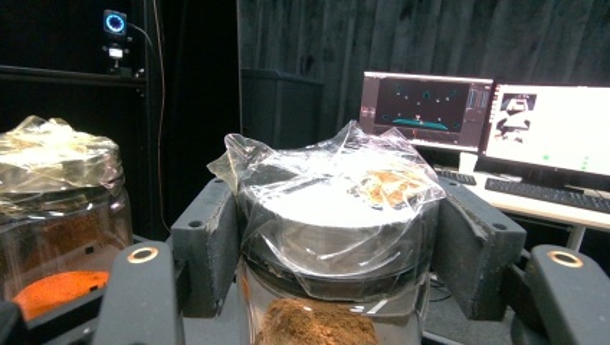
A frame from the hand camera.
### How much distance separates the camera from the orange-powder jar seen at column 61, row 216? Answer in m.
0.131 metres

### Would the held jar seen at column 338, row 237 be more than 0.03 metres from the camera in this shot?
Yes

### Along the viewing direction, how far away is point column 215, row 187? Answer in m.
0.091 metres

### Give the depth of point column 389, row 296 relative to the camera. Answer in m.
0.078 metres

